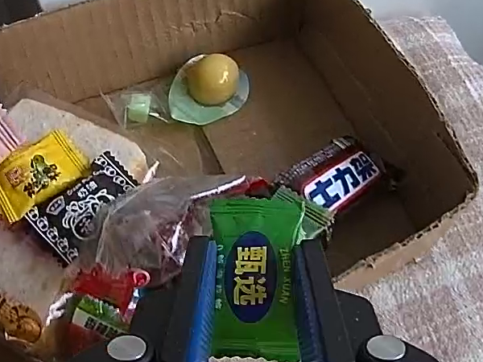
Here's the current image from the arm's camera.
Would the green candy packet @ (256, 231) need a longer hook than the yellow ball candy @ (212, 79) to pull it in to the camera?
no
If the photo were mistakenly rotated 180 degrees and then flipped top-to-bottom, which side of centre would the cardboard box @ (328, 75) be on, left or right?
left
